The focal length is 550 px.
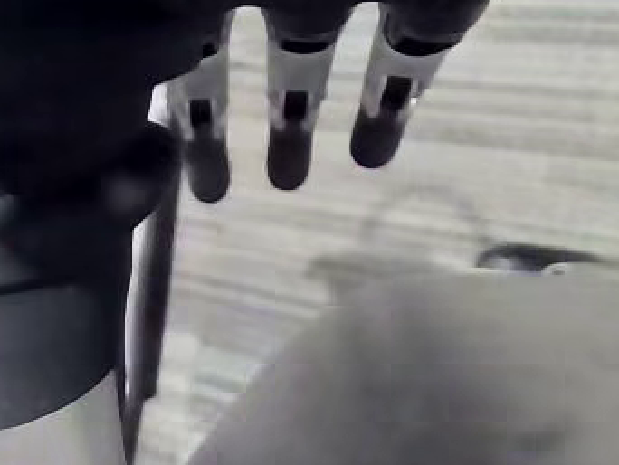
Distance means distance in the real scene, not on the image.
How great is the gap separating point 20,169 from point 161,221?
0.62 m

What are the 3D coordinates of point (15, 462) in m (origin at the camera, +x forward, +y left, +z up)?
(0.064, 0.036, -0.028)

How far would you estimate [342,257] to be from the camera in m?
0.60

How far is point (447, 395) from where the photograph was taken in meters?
0.14

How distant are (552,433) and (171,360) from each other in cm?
59.8

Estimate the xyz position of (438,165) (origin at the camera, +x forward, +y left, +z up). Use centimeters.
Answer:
(56.2, -12.8, 6.8)

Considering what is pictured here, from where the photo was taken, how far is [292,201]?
614mm

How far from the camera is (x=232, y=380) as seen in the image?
2.111 feet

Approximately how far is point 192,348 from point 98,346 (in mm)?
617

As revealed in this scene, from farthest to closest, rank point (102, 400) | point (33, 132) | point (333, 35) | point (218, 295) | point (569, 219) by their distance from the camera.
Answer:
1. point (218, 295)
2. point (569, 219)
3. point (333, 35)
4. point (102, 400)
5. point (33, 132)

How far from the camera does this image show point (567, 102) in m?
0.53

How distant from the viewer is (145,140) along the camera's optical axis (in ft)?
0.22

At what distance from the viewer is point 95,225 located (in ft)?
0.19

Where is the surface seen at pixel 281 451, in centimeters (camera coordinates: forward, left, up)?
(12.0, 0.6, -4.8)

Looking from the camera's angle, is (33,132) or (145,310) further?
(145,310)

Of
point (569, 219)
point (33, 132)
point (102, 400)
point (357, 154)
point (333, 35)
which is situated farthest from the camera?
point (569, 219)

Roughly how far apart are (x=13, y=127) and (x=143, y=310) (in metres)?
0.64

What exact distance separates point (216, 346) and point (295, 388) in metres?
0.53

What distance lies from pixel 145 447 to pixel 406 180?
46.3cm

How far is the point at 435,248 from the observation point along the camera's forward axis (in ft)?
1.86

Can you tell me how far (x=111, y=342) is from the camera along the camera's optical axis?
0.07 meters

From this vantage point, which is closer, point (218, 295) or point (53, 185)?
point (53, 185)
